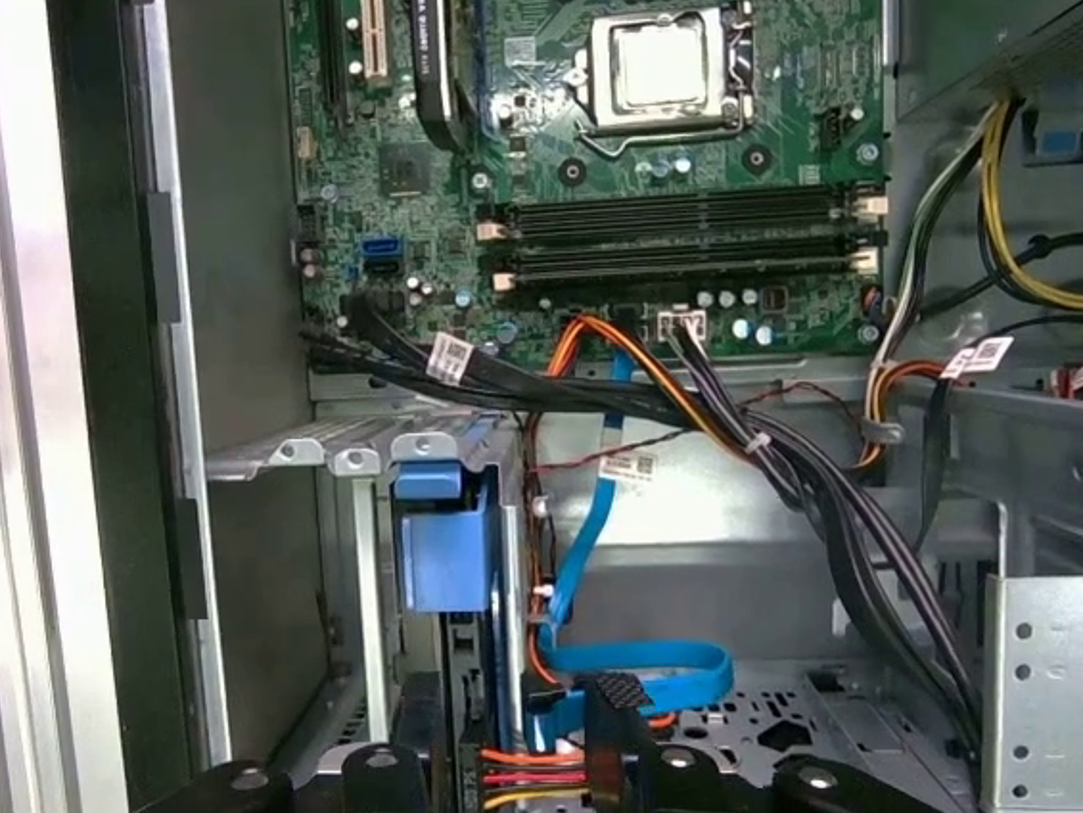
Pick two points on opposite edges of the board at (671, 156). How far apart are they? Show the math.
True span ~ 24.3 cm
Edges: (296, 156), (882, 156)
Span in pixels = 882 - 296 = 586 px
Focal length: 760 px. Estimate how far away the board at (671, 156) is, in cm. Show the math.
Depth = focal length * true span / span in pixels = 760 * 24.3 / 586 = 31.5 cm
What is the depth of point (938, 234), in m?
0.314
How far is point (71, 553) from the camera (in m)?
0.388
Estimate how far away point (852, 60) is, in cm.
30.4
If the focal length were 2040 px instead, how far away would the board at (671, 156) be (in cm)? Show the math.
Depth = focal length * true span / span in pixels = 2040 * 24.3 / 586 = 84.6 cm
